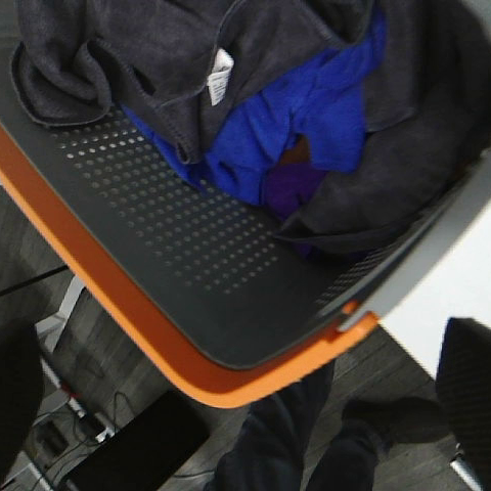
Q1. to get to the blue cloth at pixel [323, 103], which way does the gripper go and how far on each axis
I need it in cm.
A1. right 5.9 cm, up 2.7 cm, forward 24.1 cm

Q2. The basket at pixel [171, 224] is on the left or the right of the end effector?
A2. left

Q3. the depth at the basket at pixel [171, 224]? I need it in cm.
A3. 38.1 cm

